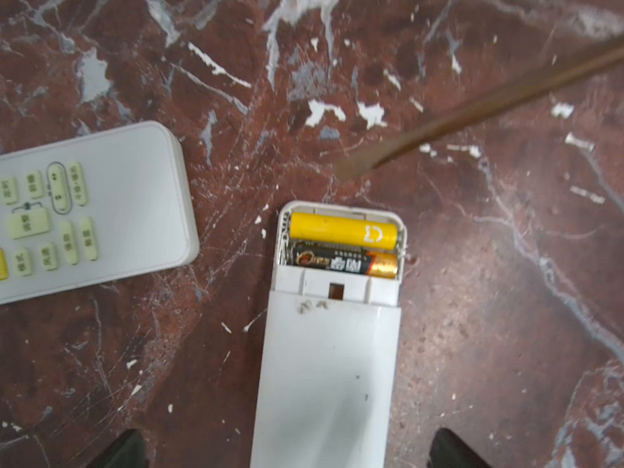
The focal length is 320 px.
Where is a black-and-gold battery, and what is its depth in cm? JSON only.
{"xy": [378, 264], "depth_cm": 12.9}
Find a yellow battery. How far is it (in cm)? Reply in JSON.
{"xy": [317, 227], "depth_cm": 12.9}
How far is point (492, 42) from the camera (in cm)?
14.0
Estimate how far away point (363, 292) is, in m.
0.129
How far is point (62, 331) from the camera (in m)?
0.147
